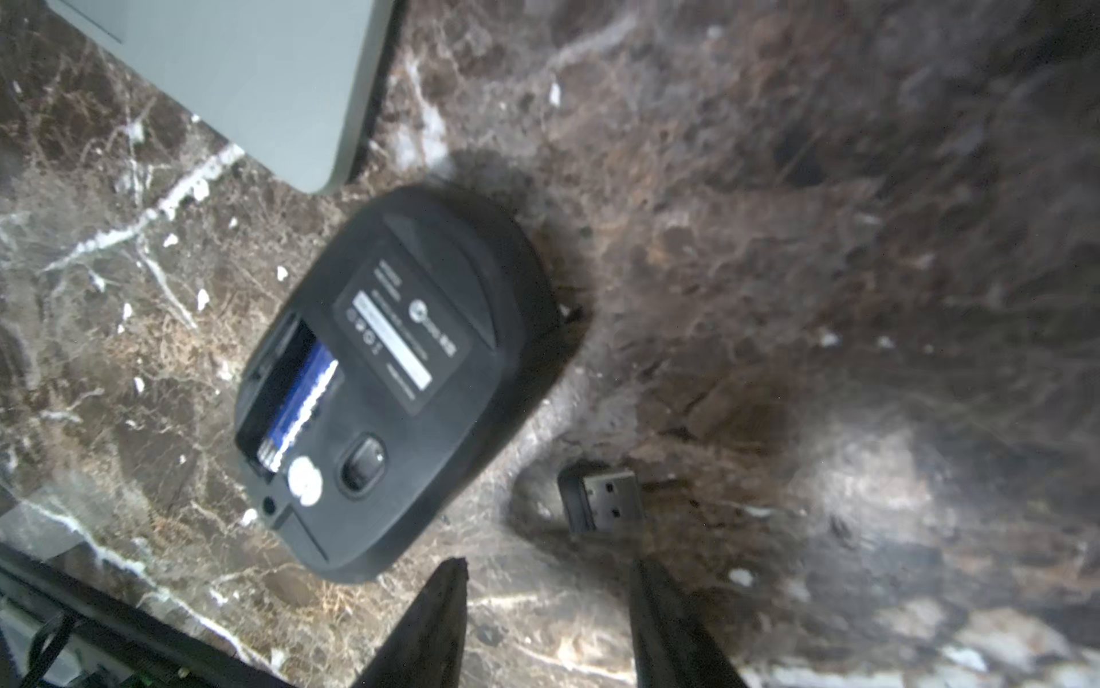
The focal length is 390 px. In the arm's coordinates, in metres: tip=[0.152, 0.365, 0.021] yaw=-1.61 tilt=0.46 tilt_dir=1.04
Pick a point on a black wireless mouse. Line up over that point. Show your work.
Black wireless mouse: pixel (404, 382)
Where the gripper would land: (562, 546)
Offset right in the picture: about -0.026 m
Offset up in the picture: about 0.048 m
Picture right, in the arm's axes = (cos(yaw), sin(yaw)) = (cos(-1.61), sin(-1.61)) = (-0.039, -0.999)
Picture up, in the arm's axes = (-sin(yaw), cos(yaw)) = (0.999, -0.039)
Move = offset right * picture right + offset up * picture up = -0.026 * (-0.039, -0.999) + 0.048 * (0.999, -0.039) = (0.049, 0.024) m
Target = tip + move = (0.152, 0.365) + (0.049, 0.024) = (0.201, 0.389) m
Distance to move = sqrt(0.049^2 + 0.024^2) = 0.055 m
Lined up before the move (within 0.02 m)? 0.055 >= 0.02, so no
